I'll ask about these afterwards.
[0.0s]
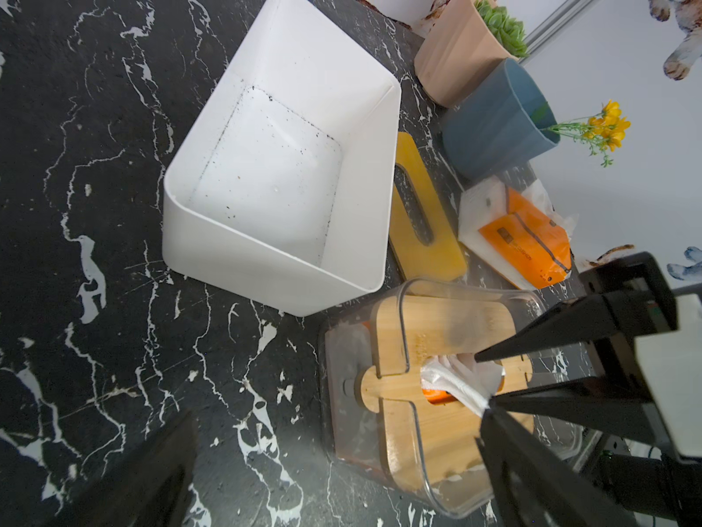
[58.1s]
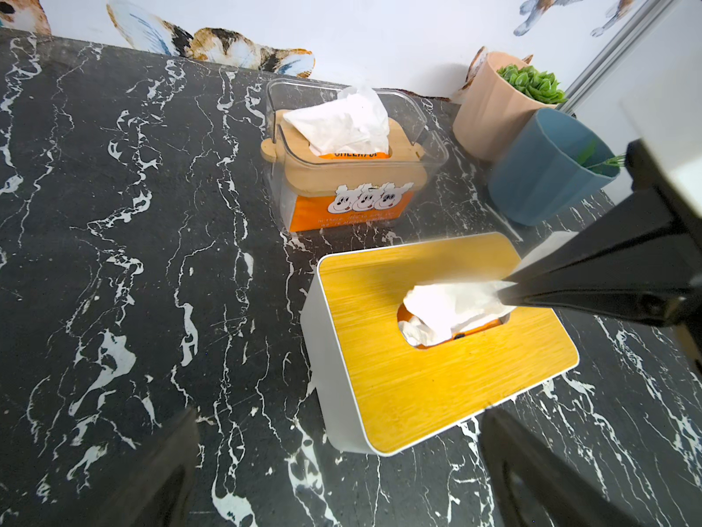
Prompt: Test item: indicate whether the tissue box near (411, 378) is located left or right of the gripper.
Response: Right, judging by the image.

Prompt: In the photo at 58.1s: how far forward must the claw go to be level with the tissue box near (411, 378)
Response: Estimated 7.7 centimeters.

